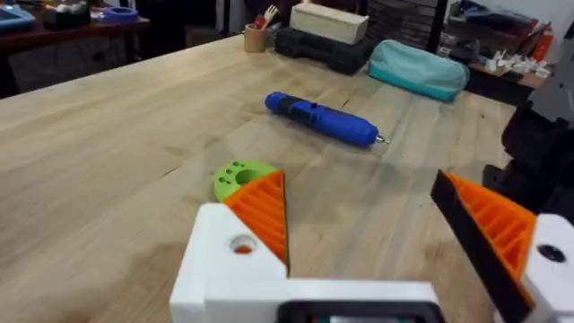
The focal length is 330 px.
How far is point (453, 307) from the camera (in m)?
0.323
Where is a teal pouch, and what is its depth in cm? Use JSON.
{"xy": [417, 66], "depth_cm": 76.4}
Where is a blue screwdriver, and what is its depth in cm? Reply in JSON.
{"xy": [324, 118], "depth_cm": 54.4}
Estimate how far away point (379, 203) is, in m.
0.435
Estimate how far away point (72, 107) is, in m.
0.514
